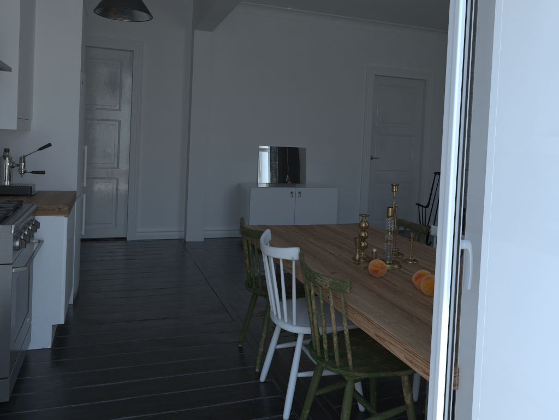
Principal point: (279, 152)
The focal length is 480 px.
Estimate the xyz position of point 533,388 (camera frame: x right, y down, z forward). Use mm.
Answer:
(7029, 6515, 13297)

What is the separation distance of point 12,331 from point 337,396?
1662 millimetres

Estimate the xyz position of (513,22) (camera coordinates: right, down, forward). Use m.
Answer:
(7.24, -4.01, 14.87)

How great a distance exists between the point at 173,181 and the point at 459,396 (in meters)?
11.1

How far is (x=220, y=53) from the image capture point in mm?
6309

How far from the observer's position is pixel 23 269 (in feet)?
7.50

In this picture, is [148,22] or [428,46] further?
[428,46]

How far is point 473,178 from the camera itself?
15.0m

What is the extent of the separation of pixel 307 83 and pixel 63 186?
3.89m

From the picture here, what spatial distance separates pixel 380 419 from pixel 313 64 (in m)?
5.32

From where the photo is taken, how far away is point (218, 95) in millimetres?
6323

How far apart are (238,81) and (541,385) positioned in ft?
41.9

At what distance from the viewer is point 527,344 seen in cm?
1376

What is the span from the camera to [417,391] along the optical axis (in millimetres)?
2529

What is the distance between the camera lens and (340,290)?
1.83 metres

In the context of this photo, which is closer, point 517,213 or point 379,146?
point 379,146

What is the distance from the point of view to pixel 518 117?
49.4ft

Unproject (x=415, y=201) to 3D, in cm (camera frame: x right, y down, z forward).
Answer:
(211, 76, 748)

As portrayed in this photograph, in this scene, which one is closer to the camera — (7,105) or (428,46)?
(7,105)

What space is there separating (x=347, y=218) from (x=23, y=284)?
504 cm

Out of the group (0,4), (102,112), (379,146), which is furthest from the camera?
(379,146)

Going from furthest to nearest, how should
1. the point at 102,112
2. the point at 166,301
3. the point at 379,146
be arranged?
the point at 379,146 → the point at 102,112 → the point at 166,301

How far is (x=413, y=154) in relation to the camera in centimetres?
744
